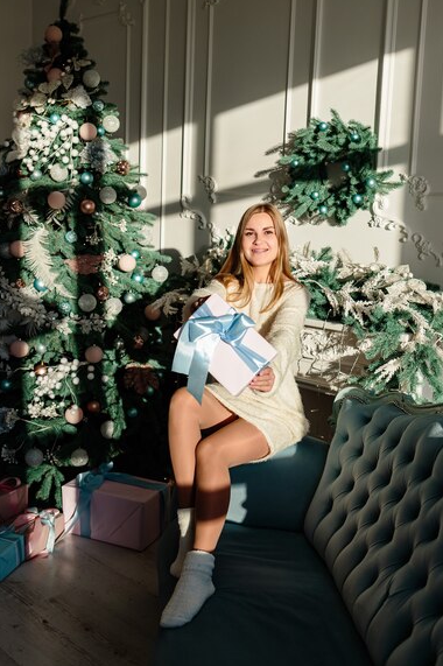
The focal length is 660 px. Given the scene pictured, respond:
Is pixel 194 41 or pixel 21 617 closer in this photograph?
pixel 21 617

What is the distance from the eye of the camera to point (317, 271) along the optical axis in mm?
3593

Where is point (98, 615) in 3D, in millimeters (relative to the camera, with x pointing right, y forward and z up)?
(-510, 2731, -1169)

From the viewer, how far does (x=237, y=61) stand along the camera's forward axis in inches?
165

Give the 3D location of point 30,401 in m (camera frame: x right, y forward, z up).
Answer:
(-1.06, 3.68, -0.38)

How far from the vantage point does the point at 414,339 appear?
9.82ft

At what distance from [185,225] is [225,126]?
713 millimetres

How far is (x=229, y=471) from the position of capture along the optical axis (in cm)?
259

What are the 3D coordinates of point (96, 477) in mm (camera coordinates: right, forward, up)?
(-653, 3437, -754)

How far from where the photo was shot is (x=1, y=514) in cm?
336

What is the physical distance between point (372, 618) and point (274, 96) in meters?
3.13

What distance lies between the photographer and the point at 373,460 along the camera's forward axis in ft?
7.30

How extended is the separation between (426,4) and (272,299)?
1.77 meters

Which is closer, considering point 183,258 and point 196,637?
point 196,637

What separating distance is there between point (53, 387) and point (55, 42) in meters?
1.90

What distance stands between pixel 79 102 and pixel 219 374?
1.95 metres

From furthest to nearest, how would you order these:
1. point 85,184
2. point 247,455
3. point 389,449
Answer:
point 85,184, point 247,455, point 389,449

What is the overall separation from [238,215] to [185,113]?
84cm

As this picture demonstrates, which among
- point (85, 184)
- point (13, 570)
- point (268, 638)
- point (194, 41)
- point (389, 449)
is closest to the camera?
point (268, 638)

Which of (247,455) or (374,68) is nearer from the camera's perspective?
(247,455)

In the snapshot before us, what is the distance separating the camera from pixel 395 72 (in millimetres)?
3477

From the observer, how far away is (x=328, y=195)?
3.73m

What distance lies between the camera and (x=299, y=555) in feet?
7.69
